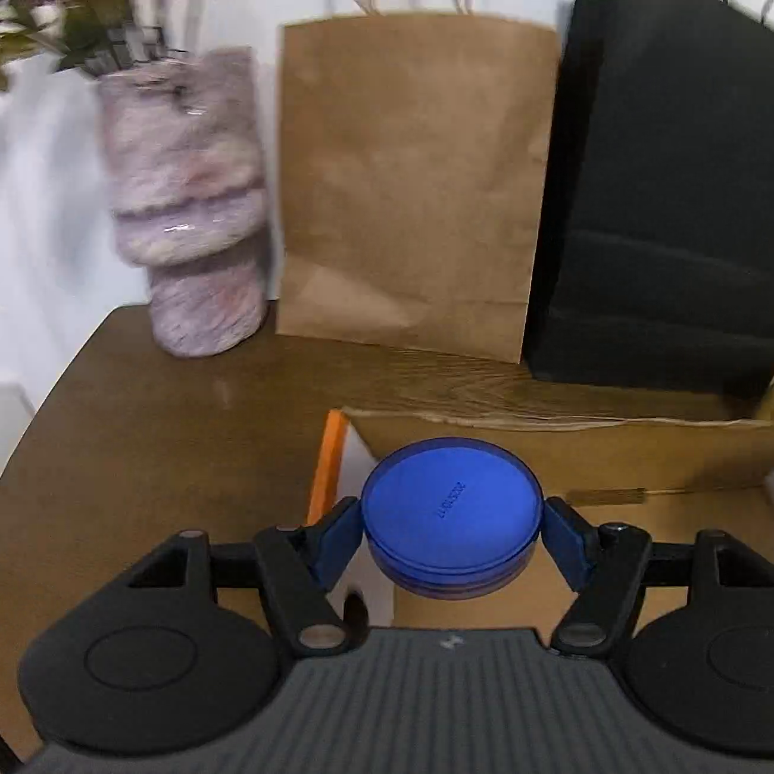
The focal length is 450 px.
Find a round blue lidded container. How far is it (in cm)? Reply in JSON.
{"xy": [452, 512], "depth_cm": 13.2}
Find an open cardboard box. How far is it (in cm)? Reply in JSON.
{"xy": [575, 443], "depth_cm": 23.9}
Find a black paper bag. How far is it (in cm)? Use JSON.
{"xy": [694, 227], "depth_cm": 26.6}
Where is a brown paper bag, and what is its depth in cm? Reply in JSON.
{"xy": [415, 179], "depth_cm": 28.3}
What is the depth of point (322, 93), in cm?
25.3
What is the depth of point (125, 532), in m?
0.21
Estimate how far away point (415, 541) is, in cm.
12.4
